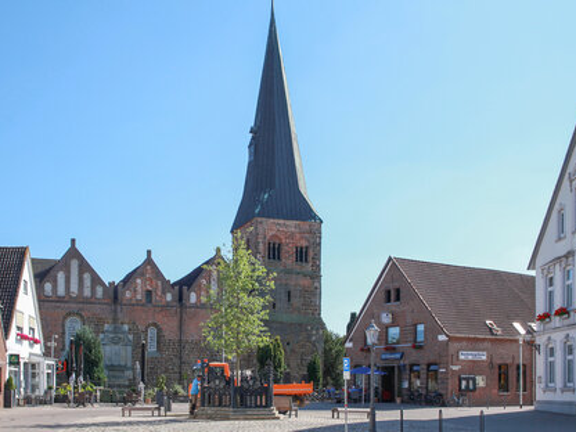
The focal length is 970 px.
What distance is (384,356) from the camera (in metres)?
52.1

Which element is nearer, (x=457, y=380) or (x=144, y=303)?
(x=457, y=380)

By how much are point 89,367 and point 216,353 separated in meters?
11.7

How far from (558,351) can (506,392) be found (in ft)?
46.2

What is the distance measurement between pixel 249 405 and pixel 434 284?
2123cm

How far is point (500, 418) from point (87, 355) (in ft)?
120

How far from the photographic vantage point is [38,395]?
158ft

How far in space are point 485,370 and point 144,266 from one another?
30561 millimetres

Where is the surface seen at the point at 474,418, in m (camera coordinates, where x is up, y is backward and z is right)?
(-6.80, -32.46, 6.24)

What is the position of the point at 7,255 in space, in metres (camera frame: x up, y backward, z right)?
(-1.90, -46.36, -13.50)

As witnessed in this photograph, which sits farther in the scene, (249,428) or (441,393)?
(441,393)

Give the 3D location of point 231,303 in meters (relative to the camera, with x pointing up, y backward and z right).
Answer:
(-4.79, -52.65, -3.06)

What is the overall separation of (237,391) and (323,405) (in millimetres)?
19507

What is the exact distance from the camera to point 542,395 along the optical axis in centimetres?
3653

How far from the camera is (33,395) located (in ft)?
155

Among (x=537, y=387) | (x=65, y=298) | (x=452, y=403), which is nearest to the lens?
(x=537, y=387)

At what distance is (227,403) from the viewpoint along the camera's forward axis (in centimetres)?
3226

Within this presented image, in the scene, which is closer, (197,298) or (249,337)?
(249,337)

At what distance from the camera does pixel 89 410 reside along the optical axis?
136 ft

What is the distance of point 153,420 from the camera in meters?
32.1

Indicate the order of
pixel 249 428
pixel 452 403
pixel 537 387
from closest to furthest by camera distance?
1. pixel 249 428
2. pixel 537 387
3. pixel 452 403

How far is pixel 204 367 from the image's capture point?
33.2m

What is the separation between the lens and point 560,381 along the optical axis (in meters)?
34.5
